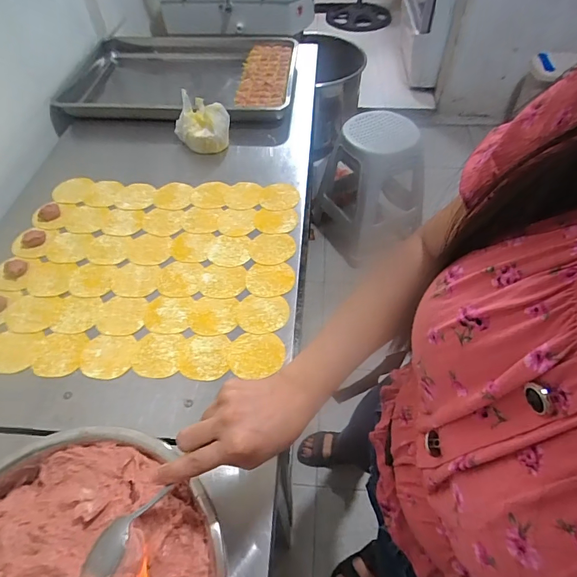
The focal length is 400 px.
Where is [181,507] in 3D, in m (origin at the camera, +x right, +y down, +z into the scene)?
(-0.100, 0.204, 0.374)

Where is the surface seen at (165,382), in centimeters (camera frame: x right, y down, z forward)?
(-17.8, 13.5, 57.8)

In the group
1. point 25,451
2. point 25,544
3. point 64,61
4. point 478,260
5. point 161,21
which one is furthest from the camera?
point 161,21

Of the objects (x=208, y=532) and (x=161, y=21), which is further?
(x=161, y=21)

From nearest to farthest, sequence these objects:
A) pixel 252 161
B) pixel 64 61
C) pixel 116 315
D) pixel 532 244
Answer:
pixel 532 244 → pixel 116 315 → pixel 252 161 → pixel 64 61

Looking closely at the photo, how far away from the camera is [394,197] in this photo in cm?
156.2

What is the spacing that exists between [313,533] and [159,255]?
3.007 feet

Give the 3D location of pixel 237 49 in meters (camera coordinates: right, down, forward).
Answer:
(-0.148, -0.698, 1.171)

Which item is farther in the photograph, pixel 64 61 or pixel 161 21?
pixel 161 21

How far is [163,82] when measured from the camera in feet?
4.154

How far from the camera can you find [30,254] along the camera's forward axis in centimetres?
72.9

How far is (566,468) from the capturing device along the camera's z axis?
180 mm

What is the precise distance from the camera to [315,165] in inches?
67.68

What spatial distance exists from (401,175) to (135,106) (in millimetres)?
950

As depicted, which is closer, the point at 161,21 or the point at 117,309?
the point at 117,309

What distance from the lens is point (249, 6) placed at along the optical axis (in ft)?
4.170

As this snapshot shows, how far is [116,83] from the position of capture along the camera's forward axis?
122.7 cm

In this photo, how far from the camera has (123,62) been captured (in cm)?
120.9

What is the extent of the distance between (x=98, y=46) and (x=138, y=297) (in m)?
0.931

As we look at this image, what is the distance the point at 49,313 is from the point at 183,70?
0.905 metres

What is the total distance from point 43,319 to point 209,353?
0.288 metres

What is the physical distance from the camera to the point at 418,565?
0.361 m

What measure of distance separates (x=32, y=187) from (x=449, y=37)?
1.927 m
